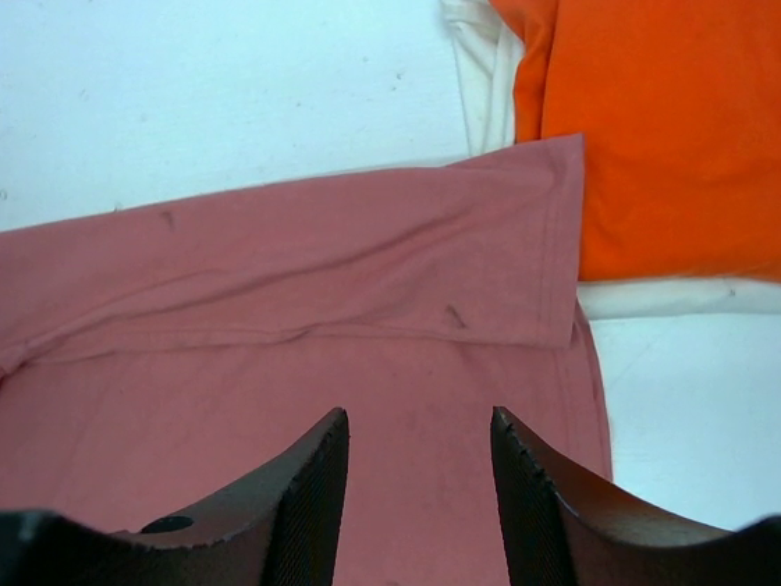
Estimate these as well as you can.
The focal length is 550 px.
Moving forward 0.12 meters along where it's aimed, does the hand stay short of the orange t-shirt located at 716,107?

yes

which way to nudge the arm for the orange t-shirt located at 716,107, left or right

right

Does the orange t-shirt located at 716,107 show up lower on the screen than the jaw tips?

no

